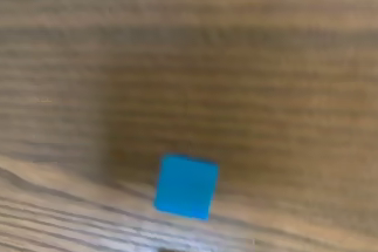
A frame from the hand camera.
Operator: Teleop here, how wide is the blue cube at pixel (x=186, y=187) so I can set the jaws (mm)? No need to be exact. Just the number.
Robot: 27
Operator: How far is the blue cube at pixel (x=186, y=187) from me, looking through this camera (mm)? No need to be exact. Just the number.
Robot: 185
